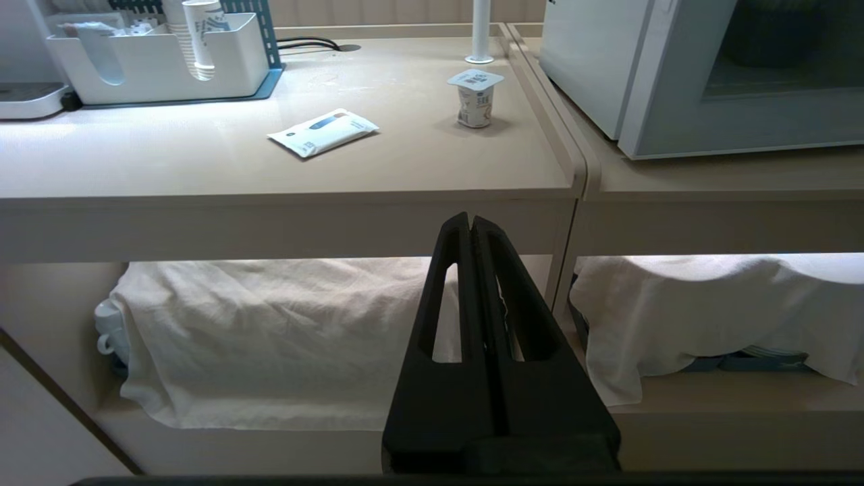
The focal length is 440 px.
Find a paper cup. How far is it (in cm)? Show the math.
Location: (475, 100)
Opposite edges: (475, 127), (476, 91)
Span in pixels = sqrt((476 - 475)^2 + (127 - 91)^2) = 36 px
True span ≈ 4.9 cm
Depth = focal length * true span / span in pixels = 440 * 4.9 / 36 = 59.9 cm
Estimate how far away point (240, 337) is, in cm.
81.5
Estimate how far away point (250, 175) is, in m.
0.524
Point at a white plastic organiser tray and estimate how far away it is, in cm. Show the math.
Location: (157, 78)
Opposite edges: (155, 34), (163, 100)
Span in pixels = sqrt((163 - 155)^2 + (100 - 34)^2) = 66 px
True span ≈ 9.9 cm
Depth = focal length * true span / span in pixels = 440 * 9.9 / 66 = 66.0 cm
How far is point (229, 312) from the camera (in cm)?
80.6
